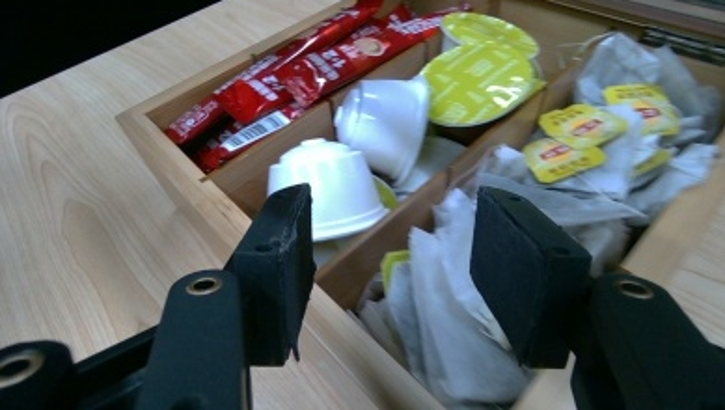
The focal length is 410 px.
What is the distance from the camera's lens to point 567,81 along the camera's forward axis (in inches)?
7.93

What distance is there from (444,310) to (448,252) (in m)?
0.018

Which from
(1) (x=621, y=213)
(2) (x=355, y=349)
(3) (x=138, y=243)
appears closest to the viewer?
(2) (x=355, y=349)

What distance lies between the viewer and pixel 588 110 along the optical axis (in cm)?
19.6

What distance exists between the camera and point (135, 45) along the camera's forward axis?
414 millimetres

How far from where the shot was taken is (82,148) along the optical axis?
1.026 ft

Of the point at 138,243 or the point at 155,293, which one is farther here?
the point at 138,243

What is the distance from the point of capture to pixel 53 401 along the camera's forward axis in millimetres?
49

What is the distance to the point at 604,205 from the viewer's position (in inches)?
5.56

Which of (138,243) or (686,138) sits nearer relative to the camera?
(686,138)

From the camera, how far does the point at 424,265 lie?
0.414 feet

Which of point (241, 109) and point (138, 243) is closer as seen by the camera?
point (241, 109)

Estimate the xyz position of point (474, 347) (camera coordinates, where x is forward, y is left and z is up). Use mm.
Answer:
(115, -32, -41)

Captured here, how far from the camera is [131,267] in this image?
0.234 metres

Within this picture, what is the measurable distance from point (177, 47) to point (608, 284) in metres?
0.439

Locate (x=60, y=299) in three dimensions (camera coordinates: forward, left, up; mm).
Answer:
(225, 171, -53)

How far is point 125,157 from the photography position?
11.82 inches

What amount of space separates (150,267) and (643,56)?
0.288 metres

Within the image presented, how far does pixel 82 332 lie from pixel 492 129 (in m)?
0.229

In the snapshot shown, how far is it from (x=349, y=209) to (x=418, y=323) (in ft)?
0.154

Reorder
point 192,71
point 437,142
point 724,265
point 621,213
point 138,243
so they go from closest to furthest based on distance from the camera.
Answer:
point 621,213
point 437,142
point 724,265
point 138,243
point 192,71

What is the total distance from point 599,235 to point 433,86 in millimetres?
96

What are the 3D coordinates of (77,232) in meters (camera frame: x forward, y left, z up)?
(0.256, 0.183, -0.017)
